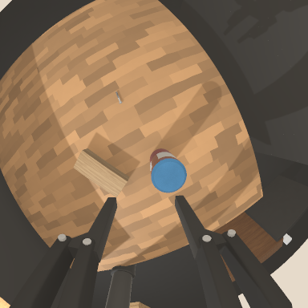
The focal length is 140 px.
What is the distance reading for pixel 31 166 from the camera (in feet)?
1.04

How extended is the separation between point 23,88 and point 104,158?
372mm

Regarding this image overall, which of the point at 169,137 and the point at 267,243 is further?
the point at 267,243

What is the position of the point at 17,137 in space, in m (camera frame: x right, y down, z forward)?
(-0.439, -0.054, 0.301)

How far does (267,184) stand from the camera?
126.9cm

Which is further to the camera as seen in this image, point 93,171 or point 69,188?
point 69,188

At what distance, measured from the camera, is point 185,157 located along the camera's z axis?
334mm

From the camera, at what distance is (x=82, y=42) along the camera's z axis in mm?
273

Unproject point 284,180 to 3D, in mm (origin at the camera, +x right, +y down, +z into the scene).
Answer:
(1504, 304, 1120)

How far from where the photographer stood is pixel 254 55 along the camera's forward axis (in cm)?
33.7

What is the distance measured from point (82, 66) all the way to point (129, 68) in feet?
0.42

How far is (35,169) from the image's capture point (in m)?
0.32

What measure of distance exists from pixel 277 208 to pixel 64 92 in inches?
66.83

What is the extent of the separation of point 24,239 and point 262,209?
1748 millimetres

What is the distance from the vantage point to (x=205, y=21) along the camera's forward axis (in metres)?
0.42

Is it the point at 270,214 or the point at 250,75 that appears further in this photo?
the point at 270,214

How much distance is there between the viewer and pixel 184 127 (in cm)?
32.4
